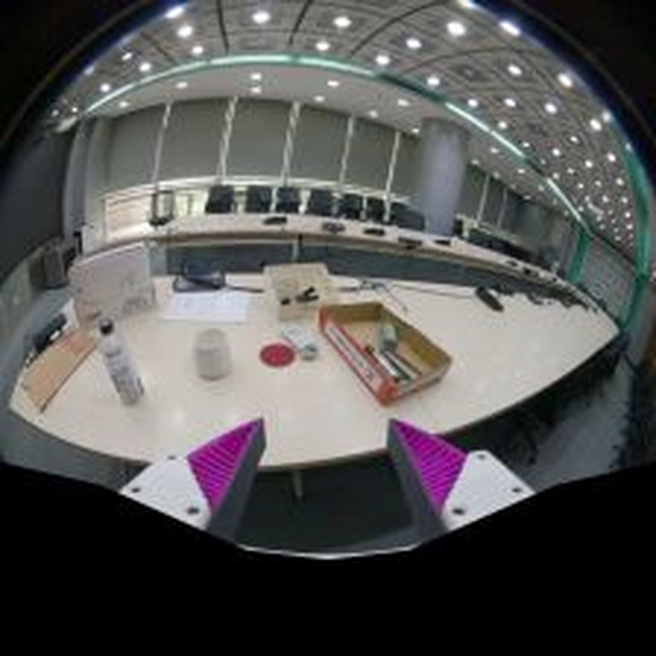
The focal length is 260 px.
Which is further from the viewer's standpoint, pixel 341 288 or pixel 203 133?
pixel 203 133

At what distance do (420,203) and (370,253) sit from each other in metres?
2.759

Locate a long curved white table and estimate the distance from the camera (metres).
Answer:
(493, 352), 0.813 metres

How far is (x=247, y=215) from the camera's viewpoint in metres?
2.470

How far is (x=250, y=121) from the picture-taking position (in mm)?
3704

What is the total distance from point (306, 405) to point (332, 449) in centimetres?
11.7

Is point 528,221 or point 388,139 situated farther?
point 528,221

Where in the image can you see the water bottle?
(121, 367)

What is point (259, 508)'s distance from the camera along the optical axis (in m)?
0.893

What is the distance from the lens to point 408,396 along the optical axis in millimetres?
581

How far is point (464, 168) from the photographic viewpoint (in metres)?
3.666

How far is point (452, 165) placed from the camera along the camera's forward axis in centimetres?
356.3

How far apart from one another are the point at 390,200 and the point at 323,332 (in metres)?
6.550

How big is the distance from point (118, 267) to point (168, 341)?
29.9 centimetres

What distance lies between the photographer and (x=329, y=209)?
4939mm

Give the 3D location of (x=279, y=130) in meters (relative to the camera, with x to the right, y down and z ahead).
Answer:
(-1.041, -4.094, 4.071)

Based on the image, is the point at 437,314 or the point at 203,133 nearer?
the point at 437,314

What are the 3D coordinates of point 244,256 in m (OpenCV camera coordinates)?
(-0.732, -0.606, 2.063)

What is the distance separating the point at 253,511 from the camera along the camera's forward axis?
87.4 cm
